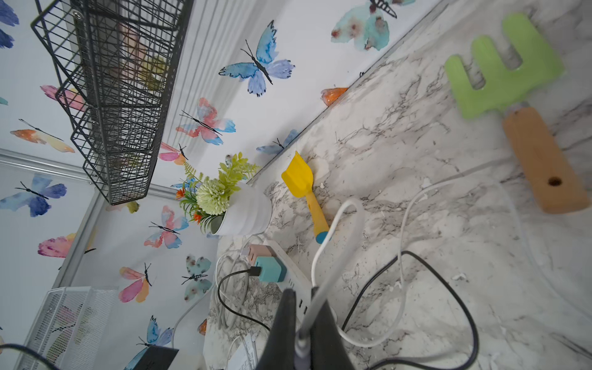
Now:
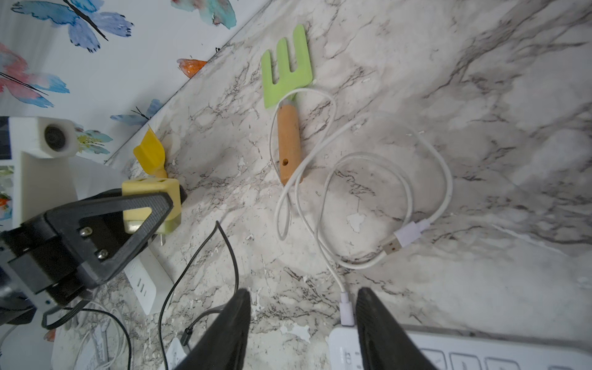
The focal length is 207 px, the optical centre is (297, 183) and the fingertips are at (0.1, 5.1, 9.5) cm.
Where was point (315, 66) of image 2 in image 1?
[560, 53]
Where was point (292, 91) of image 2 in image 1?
[519, 92]
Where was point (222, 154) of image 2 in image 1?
[392, 175]
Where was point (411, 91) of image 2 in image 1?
out of view
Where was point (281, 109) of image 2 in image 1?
[518, 114]
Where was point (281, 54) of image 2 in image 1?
[482, 54]
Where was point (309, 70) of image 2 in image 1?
[553, 59]
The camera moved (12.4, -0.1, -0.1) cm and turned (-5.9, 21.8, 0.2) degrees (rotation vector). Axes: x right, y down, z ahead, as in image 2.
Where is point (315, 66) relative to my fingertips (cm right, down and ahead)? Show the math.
In image 1: (560, 53)
Lens distortion: small
Corrected for the turn = (560, 53) rotated by (5.9, -21.8, -0.2) degrees = (424, 66)
Parallax in x = 424 − 315 = 109 px
Pixels from centre = 424 − 297 = 127 px
Depth = (focal length × move right − pixels from centre × move ahead) ÷ parallax = (207 × 12.4 − 127 × (-0.1)) ÷ 109 = (2566.8 − (-12.7)) ÷ 109 = 2579.5 ÷ 109 = 23.7 cm
Right of the camera ≈ 2.0 cm
Down from the camera ≈ -12.5 cm
From the fingertips = (right, down, depth) − fingertips = (2.0, -12.5, 23.7) − (0.1, 5.1, 9.5) = (1.9, -17.6, 14.2) cm
Between the fingers? no
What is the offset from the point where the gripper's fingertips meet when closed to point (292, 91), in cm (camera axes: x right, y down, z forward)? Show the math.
In image 1: (519, 92)
Lens distortion: small
Corrected for the turn = (519, 92) rotated by (5.9, -21.8, -0.2) degrees = (399, 92)
Parallax in x = 399 − 292 = 107 px
Pixels from centre = 399 − 297 = 102 px
Depth = (focal length × move right − pixels from centre × move ahead) ÷ parallax = (207 × 12.4 − 102 × (-0.1)) ÷ 107 = (2566.8 − (-10.2)) ÷ 107 = 2577 ÷ 107 = 24.1 cm
Right of the camera ≈ -0.6 cm
Down from the camera ≈ -10.0 cm
From the fingertips = (right, down, depth) − fingertips = (-0.6, -10.0, 24.1) − (0.1, 5.1, 9.5) = (-0.7, -15.1, 14.6) cm
Between the fingers? no
